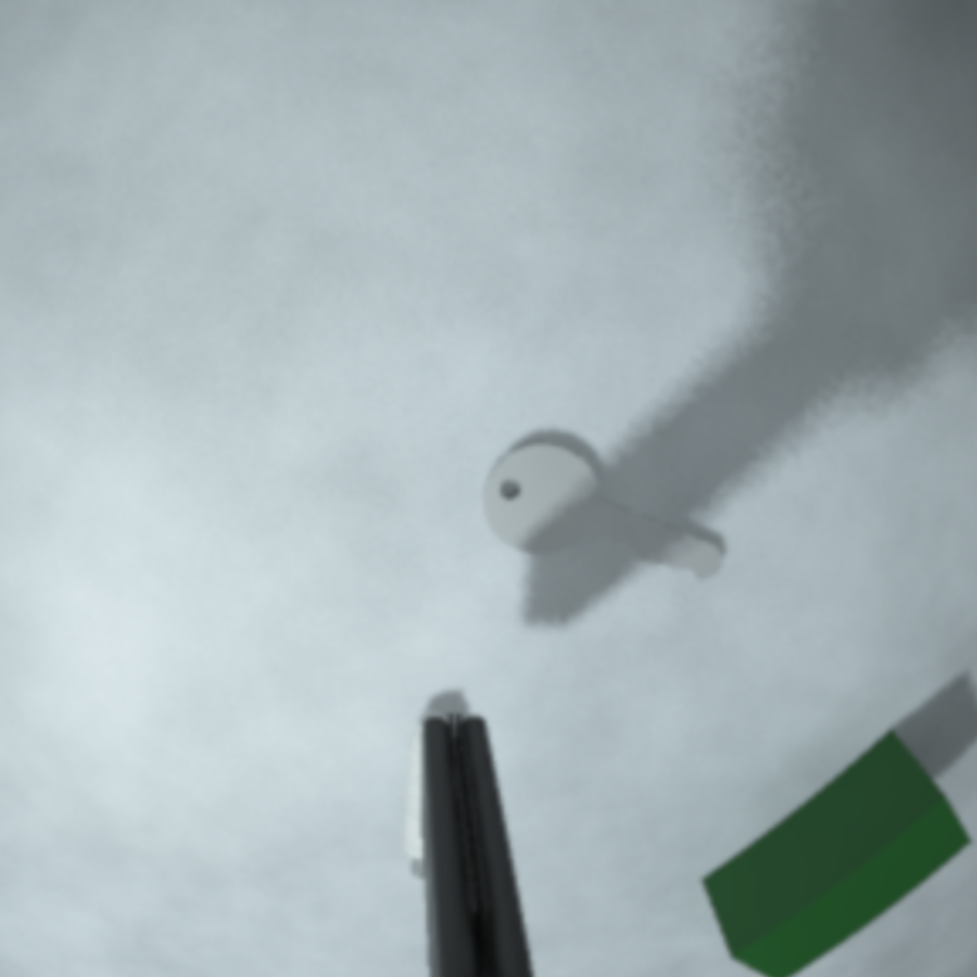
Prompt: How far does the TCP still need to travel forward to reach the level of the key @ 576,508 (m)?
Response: approx. 0.029 m

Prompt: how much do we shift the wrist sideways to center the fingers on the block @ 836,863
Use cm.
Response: 10.4 cm right

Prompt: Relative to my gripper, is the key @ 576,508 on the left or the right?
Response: right

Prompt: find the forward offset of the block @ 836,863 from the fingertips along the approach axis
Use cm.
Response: approx. 0.6 cm

